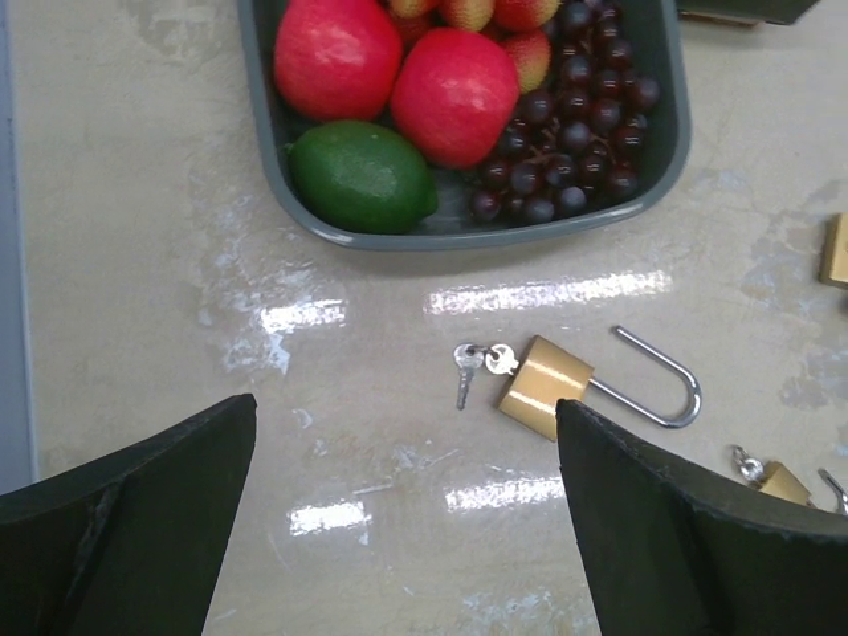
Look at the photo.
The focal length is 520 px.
How far should you strafe to line up with the fruit tray at (652, 29), in cm? No need to be exact.
For the fruit tray at (652, 29): 15 centimetres right.
Which way must you shift to be aligned with the padlock at (551, 376): left or right?
Right, as far as I can tell.
Where is the key at (469, 357) left-right relative to the gripper fingers, and how far, in cm? No need to be exact.
Roughly 3 centimetres right.
